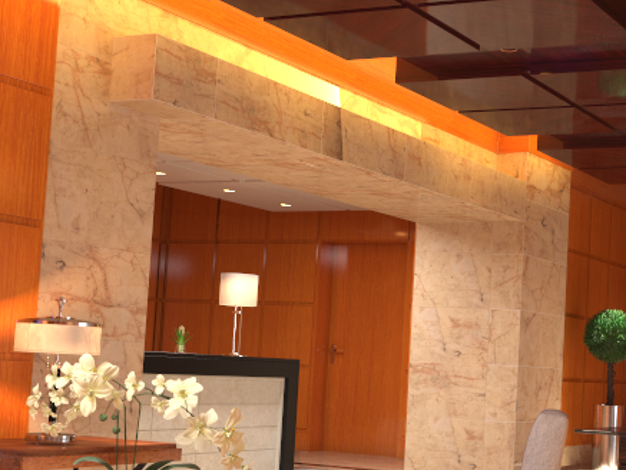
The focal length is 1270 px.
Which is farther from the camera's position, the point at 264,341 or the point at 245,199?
the point at 264,341

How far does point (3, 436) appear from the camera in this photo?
7.61 m

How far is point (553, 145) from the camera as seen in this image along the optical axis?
12.1 m

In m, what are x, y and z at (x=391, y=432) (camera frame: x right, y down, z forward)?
(0.99, 2.47, 15.87)

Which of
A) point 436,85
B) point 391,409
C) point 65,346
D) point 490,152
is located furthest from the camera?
point 391,409

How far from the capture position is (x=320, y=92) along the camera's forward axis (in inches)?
419

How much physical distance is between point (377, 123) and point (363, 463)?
5191mm

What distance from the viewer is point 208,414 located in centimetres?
434

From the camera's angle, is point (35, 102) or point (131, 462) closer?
point (131, 462)

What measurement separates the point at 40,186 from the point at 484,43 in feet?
9.75

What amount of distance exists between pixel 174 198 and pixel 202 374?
6204 millimetres

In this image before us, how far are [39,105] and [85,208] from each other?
0.75 meters

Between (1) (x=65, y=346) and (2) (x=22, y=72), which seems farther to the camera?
(2) (x=22, y=72)

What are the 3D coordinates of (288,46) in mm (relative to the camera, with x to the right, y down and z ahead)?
(-184, -1492, 10210)

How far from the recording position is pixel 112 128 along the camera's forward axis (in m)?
8.49

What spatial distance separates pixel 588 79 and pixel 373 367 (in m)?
7.61

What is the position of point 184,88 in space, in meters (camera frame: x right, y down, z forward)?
(-0.84, -0.96, 8.55)

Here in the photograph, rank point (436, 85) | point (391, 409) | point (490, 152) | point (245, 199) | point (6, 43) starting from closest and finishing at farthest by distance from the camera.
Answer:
point (6, 43), point (436, 85), point (490, 152), point (245, 199), point (391, 409)

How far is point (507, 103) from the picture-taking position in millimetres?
10184

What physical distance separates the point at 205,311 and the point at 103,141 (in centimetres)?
889

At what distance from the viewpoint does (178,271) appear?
1748 cm

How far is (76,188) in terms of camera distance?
8.21 metres

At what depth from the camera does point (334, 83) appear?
10829 mm
